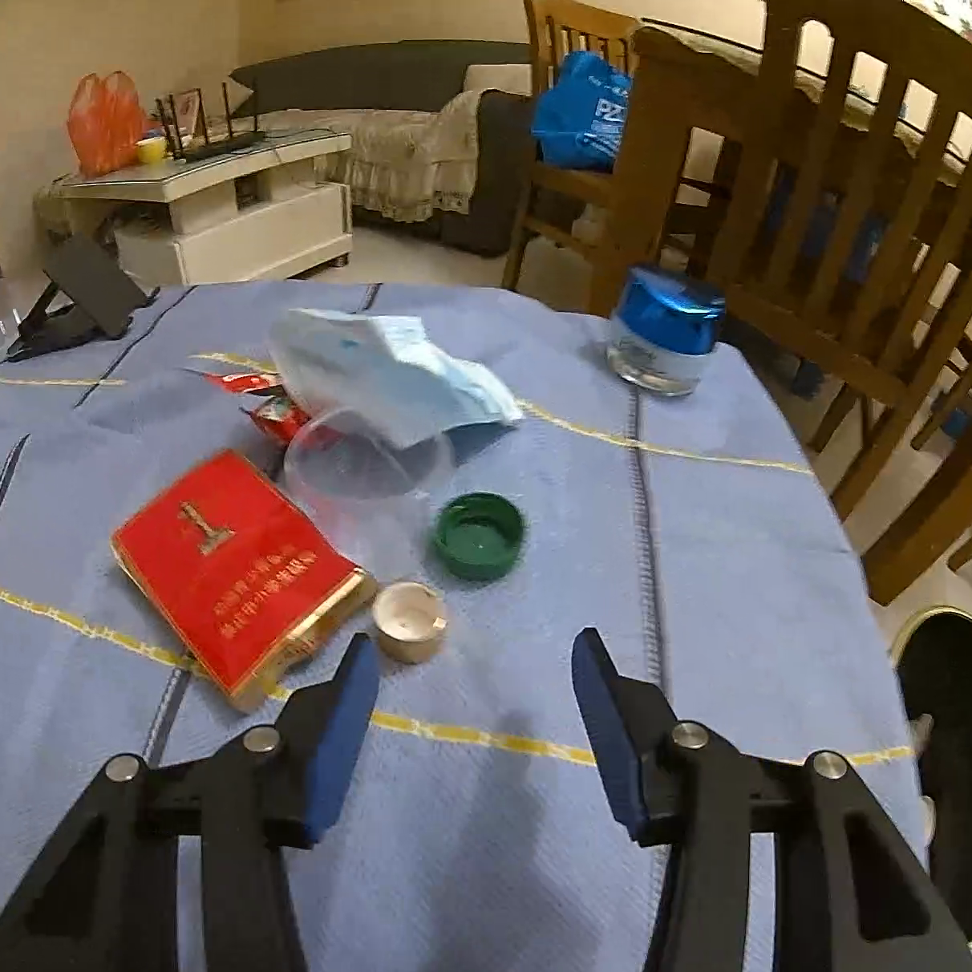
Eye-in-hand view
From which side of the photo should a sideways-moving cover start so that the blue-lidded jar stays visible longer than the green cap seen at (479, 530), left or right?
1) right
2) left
2
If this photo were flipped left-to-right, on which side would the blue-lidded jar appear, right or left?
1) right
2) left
2
